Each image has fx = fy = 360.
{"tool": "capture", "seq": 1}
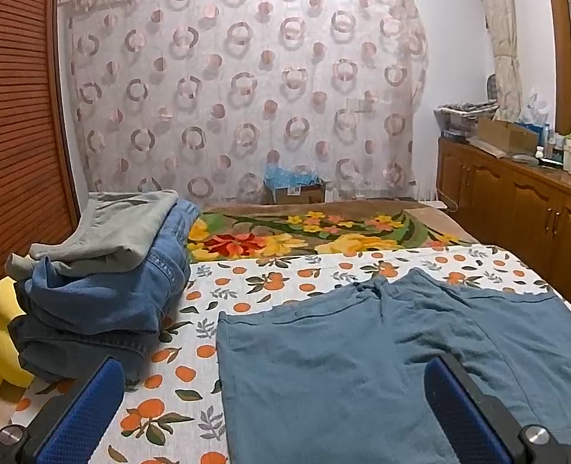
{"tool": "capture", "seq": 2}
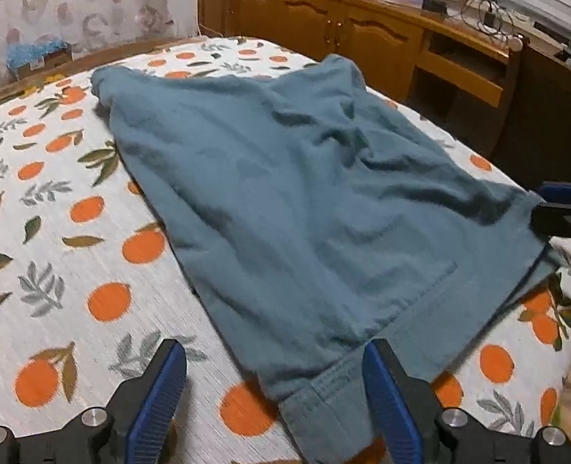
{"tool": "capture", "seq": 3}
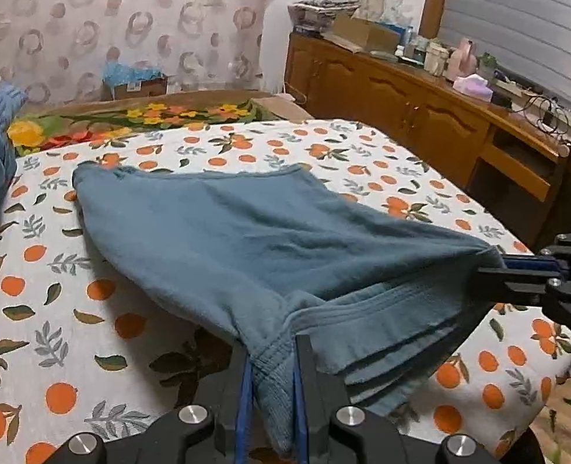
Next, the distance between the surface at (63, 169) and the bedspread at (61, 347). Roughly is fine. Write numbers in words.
twenty-five centimetres
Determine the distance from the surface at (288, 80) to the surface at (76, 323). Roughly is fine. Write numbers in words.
two hundred forty-three centimetres
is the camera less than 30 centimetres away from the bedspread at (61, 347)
yes
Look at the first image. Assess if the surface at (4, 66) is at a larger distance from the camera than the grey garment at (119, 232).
yes
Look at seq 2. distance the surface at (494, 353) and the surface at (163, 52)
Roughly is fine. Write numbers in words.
forty-three centimetres
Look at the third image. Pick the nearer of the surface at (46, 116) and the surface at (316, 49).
the surface at (46, 116)
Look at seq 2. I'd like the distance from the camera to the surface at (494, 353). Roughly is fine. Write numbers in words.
fifteen centimetres
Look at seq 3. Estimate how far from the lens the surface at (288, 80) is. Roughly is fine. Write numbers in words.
two hundred thirty-five centimetres
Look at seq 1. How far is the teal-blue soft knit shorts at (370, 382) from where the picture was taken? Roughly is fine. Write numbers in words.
twenty-eight centimetres
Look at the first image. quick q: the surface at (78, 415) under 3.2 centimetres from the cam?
no
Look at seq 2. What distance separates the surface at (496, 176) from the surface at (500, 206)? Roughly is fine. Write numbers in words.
eight centimetres
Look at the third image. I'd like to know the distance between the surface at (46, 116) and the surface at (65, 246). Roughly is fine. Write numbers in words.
one hundred twenty-two centimetres
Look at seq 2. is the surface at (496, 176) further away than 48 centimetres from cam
no
